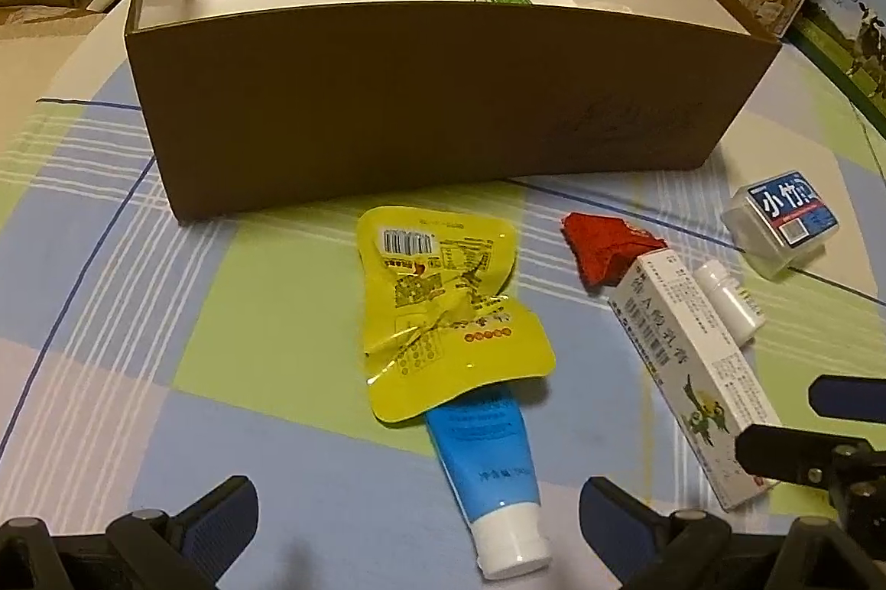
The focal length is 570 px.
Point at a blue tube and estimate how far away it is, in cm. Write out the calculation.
Pixel: (495, 472)
Opposite edges: (454, 500), (535, 471)
Apparent span = √((535 - 454)² + (500 - 471)²) = 86 px
Physical span ≈ 3.4 cm
Distance from the camera = focal length · physical span / apparent span = 570 · 3.4 / 86 = 22.5 cm
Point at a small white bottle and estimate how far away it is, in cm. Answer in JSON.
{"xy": [731, 300], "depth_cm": 27.7}
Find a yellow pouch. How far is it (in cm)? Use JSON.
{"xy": [446, 309], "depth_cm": 25.0}
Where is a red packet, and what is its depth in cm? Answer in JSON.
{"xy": [609, 242], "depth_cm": 28.5}
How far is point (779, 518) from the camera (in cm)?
24.4
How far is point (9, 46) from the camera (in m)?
0.754
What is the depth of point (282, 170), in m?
0.268
